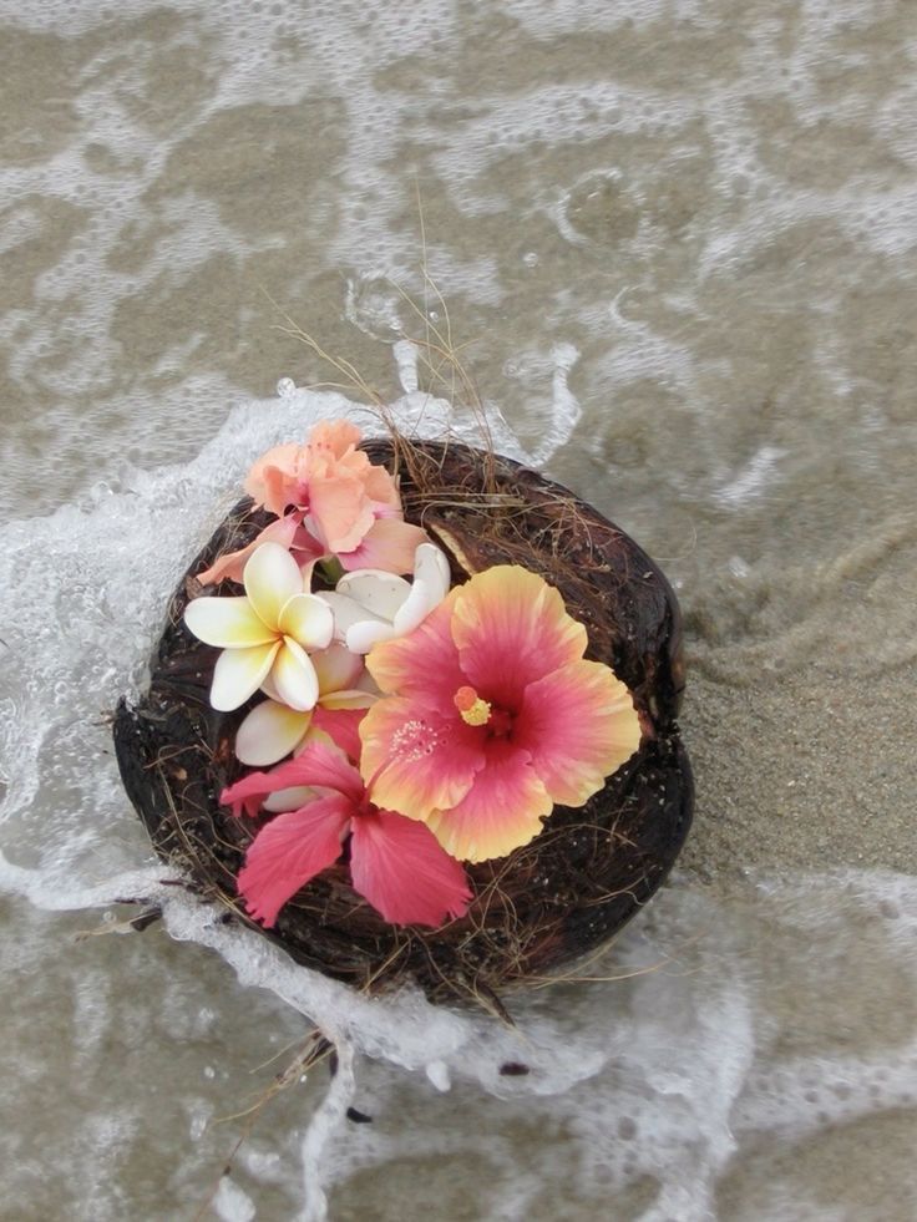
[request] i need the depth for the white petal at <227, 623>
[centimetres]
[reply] 72 centimetres
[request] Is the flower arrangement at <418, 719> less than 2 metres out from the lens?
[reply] yes
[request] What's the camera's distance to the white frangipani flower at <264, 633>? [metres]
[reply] 0.72 metres
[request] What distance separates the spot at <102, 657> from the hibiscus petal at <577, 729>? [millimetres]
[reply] 418 millimetres
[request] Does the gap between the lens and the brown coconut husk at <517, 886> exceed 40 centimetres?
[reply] yes
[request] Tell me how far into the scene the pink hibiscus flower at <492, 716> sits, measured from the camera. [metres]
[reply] 0.69 metres
